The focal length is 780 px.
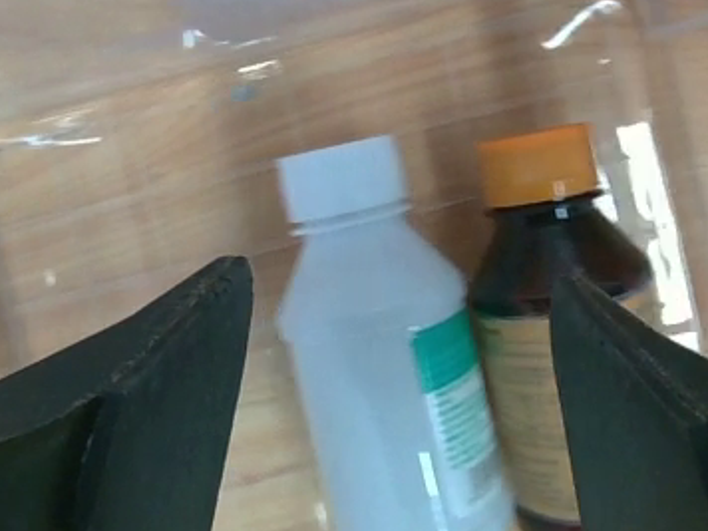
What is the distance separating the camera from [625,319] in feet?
0.372

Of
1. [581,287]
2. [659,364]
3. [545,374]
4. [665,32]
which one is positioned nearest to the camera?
[659,364]

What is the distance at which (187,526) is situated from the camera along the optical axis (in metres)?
0.118

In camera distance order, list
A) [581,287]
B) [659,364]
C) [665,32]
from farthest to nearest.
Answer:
[665,32] > [581,287] > [659,364]

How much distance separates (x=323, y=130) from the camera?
0.212m

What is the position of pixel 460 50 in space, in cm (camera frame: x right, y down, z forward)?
(2.9, -5.9, 20.7)

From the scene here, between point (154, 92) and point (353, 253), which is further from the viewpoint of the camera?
point (154, 92)

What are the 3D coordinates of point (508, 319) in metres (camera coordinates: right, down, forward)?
(0.035, 0.012, 0.177)

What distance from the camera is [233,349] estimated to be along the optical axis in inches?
5.64

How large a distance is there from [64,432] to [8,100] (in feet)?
0.532

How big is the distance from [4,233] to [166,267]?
0.045 meters

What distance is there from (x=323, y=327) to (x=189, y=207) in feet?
0.197

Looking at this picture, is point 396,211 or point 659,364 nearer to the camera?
point 659,364

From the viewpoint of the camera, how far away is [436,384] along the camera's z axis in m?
0.178

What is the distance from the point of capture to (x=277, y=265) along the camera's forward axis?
218 mm

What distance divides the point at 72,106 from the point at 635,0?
0.157 m

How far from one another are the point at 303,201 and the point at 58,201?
3.11 inches

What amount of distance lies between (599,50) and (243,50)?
0.098 metres

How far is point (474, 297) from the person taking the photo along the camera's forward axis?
18.4cm

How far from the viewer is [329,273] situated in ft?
0.594

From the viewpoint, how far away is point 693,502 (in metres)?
0.077

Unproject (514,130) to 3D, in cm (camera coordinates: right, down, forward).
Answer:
(4.4, -3.7, 21.0)

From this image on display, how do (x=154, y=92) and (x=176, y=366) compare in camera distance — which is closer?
(x=176, y=366)
